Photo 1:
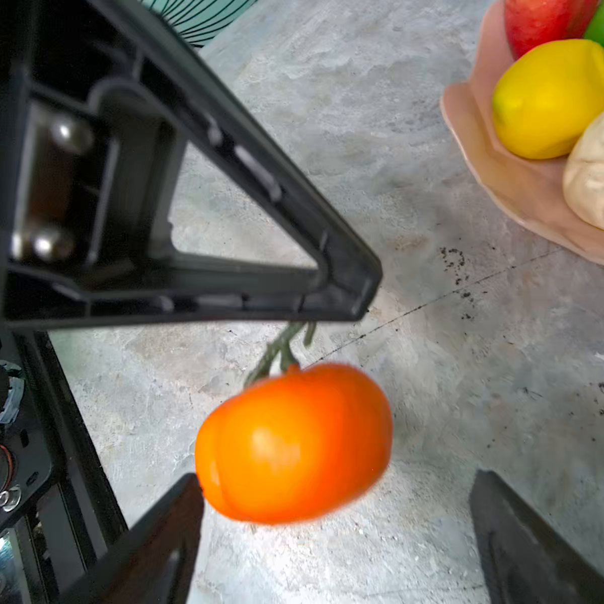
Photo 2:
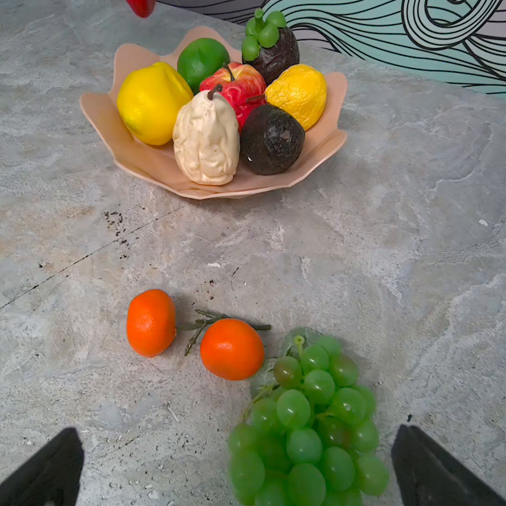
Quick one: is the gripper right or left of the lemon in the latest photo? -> right
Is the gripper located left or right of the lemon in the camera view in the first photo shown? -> left
